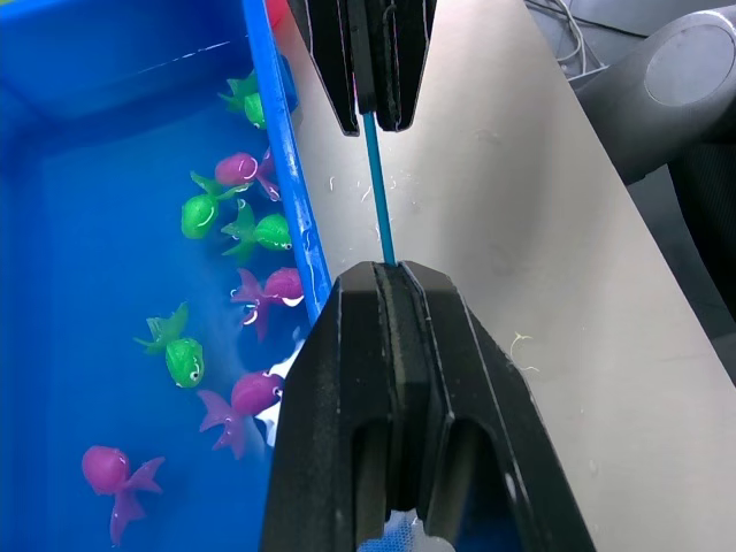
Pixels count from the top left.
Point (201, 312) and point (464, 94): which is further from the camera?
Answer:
Point (464, 94).
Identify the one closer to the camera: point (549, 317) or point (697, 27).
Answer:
Point (549, 317).
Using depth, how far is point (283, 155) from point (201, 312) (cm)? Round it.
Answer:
10 centimetres.
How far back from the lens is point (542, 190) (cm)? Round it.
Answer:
26 centimetres.
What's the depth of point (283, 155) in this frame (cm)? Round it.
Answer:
18 centimetres.
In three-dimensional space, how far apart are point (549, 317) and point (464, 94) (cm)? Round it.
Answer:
16 centimetres.
